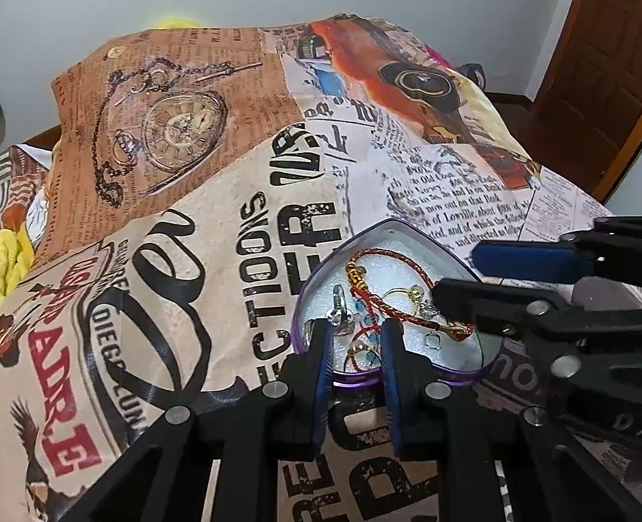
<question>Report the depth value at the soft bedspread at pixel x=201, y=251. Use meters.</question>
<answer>0.219 m</answer>
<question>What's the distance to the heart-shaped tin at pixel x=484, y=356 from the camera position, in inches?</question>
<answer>5.2 in</answer>
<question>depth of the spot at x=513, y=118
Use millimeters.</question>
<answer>1569 mm</answer>
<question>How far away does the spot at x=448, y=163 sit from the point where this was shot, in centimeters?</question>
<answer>25.3 cm</answer>
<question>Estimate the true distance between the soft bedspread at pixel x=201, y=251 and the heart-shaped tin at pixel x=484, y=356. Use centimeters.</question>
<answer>19.0 cm</answer>
